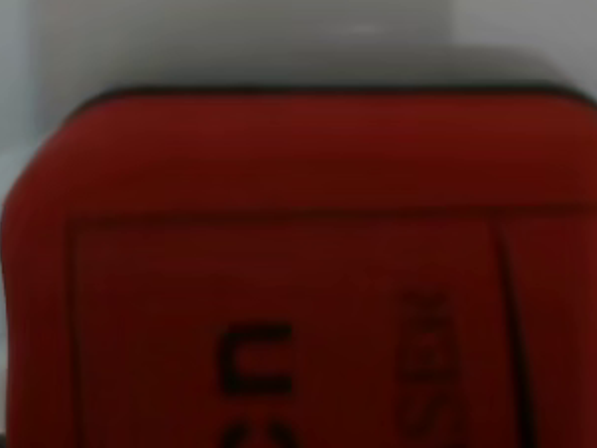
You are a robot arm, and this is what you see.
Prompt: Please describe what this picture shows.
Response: The picture shows a blurry close-up of a red object with rounded corners and dark sideways lettering, set against a pale grey background.

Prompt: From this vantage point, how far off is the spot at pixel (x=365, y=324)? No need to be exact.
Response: The depth is 90 millimetres.

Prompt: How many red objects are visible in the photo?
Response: One red object

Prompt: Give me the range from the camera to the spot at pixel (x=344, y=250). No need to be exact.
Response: The spot at pixel (x=344, y=250) sits about 89 millimetres away.

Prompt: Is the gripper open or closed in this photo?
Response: It cannot be determined, as no gripper is clearly visible

